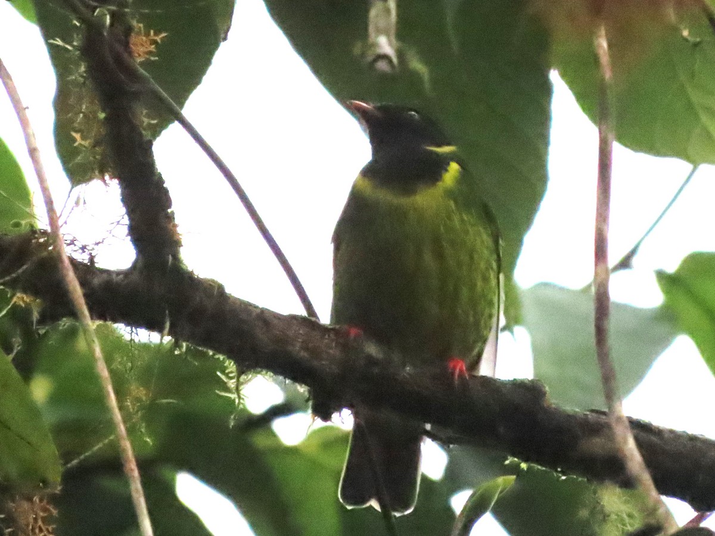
Query: narrower than 140 mm, the bird?
Result: Yes
Query: What distance is the bird from the camera at? Reply in plain English.
Result: 583 mm.
